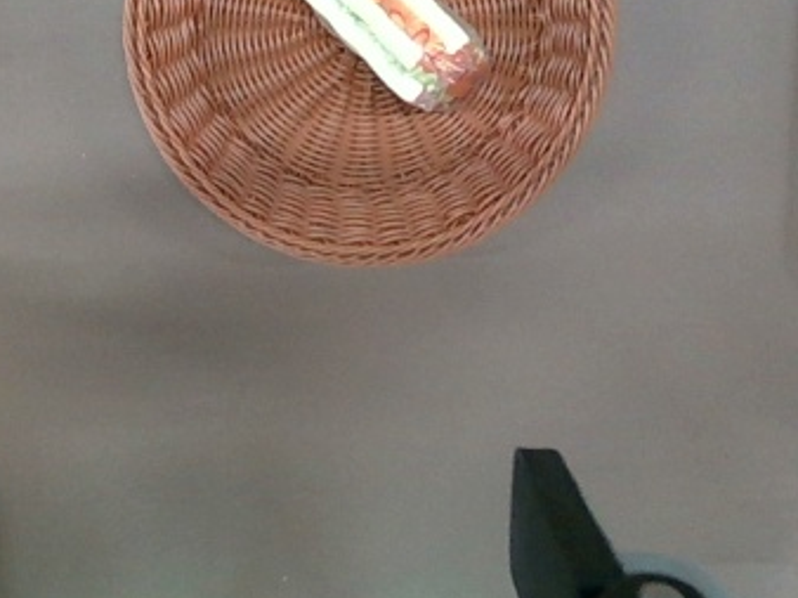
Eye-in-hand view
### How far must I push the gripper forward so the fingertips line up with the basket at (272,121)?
Close to 0.447 m.

